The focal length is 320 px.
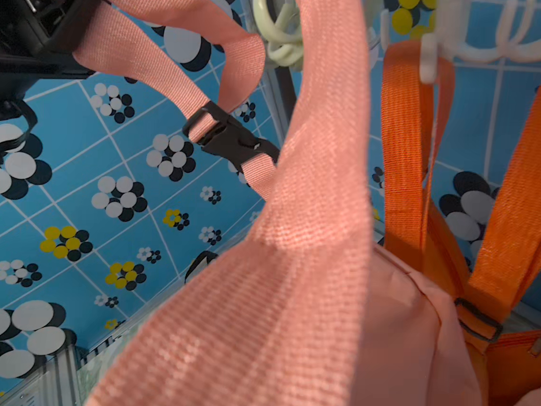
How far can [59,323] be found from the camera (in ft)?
2.243

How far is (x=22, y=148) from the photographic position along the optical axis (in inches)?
20.58

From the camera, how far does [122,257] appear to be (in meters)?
0.721

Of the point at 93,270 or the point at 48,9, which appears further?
the point at 93,270

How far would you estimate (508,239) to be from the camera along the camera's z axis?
21.3 centimetres

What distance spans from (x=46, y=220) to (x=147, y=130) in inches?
10.59

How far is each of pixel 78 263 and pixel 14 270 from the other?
123 millimetres

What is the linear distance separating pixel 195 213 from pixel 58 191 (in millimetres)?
325

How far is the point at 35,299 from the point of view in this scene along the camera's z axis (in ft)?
2.064

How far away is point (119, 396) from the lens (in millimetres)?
55

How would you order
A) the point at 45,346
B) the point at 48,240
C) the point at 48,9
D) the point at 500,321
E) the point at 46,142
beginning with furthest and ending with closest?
the point at 45,346
the point at 48,240
the point at 46,142
the point at 500,321
the point at 48,9

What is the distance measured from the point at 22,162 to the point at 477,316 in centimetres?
67.7

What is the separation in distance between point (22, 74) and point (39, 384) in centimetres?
77.0

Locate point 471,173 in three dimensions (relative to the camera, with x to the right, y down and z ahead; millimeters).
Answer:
(292, -39, 529)

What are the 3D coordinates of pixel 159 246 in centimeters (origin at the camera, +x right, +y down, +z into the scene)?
(-28.1, 10.3, 77.7)

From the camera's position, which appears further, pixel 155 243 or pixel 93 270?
pixel 155 243

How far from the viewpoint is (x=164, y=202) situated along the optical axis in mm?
742

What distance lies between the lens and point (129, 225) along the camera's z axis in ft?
2.317

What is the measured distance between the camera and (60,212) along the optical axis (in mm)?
600

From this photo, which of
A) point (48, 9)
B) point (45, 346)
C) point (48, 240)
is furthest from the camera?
point (45, 346)

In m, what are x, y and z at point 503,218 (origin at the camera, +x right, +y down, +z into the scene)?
(0.134, 0.009, 0.212)

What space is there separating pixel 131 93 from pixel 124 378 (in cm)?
64.7

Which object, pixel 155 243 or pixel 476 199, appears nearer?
pixel 476 199
